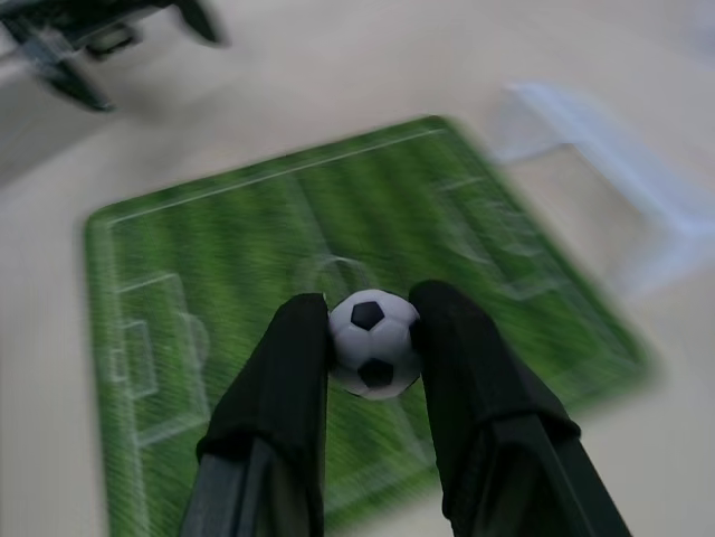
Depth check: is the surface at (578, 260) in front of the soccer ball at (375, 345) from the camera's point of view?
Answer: no
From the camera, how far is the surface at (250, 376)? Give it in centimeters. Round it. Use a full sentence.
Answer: The surface at (250, 376) lies at roughly 7 centimeters from the camera.
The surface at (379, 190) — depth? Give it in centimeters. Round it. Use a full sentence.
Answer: The camera sees the surface at (379, 190) at a depth of 25 centimeters.
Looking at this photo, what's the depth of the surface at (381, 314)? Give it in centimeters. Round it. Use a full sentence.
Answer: In camera coordinates, the surface at (381, 314) has a depth of 9 centimeters.
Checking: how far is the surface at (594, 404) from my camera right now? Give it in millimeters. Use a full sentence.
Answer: The distance from the camera to the surface at (594, 404) is 174 millimeters.
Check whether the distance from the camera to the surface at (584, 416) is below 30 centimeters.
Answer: yes
